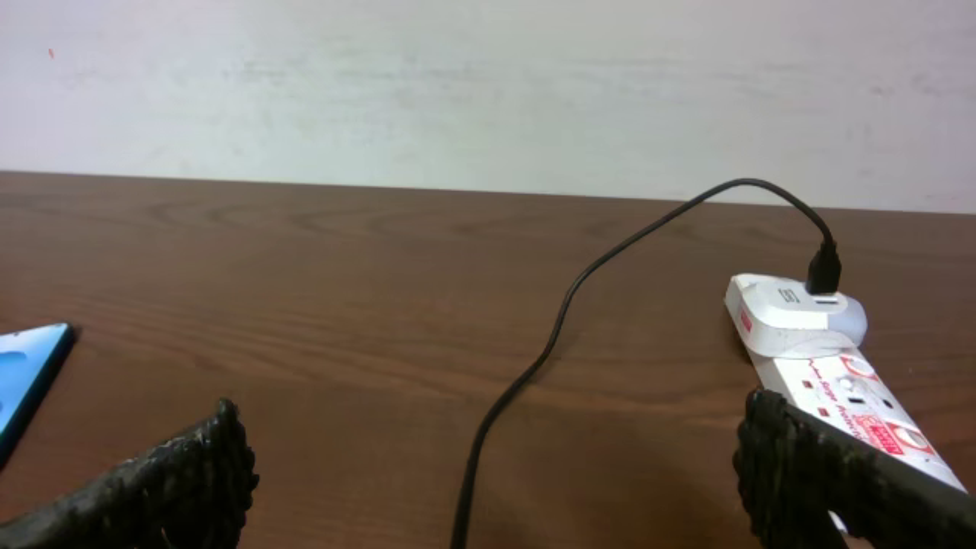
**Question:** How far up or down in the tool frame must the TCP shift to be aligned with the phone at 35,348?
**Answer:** It's 13.4 cm down.

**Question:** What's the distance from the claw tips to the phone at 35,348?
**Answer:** 43.5 cm in a straight line.

